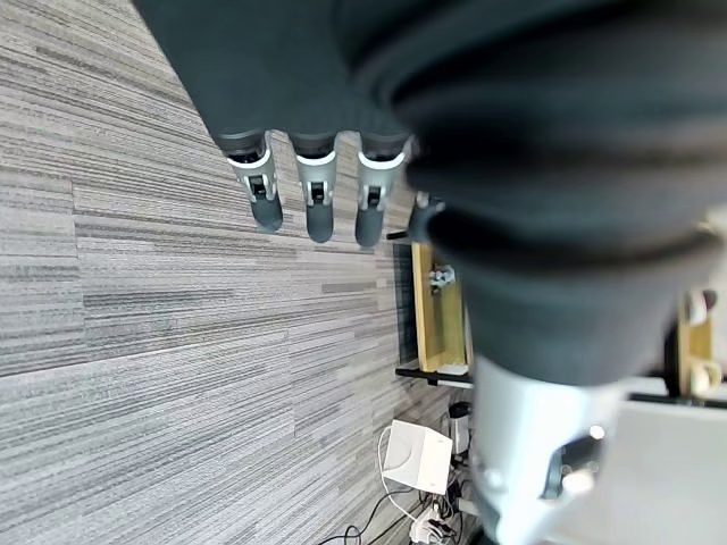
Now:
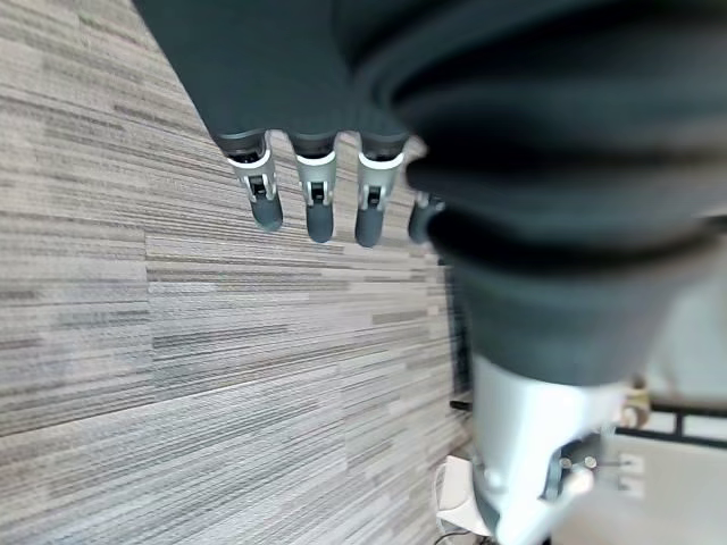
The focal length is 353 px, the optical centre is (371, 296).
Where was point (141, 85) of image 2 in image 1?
[67, 28]
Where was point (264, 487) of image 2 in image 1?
[208, 448]
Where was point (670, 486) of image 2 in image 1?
hidden
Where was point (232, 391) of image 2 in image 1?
[173, 353]
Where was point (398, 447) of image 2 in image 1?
[345, 411]
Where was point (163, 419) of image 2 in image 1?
[97, 379]
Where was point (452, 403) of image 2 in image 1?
[398, 371]
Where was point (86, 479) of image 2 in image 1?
[12, 438]
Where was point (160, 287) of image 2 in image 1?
[91, 243]
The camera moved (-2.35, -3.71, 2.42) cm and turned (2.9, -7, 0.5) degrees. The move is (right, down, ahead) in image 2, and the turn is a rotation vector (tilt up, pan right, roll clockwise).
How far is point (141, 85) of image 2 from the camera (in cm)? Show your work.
In image 1: (67, 28)
Lens distortion: too large to triangulate
Depth by eye: about 59.3 cm
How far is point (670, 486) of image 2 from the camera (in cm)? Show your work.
In image 1: hidden, so can't triangulate
Depth by eye: about 157.4 cm
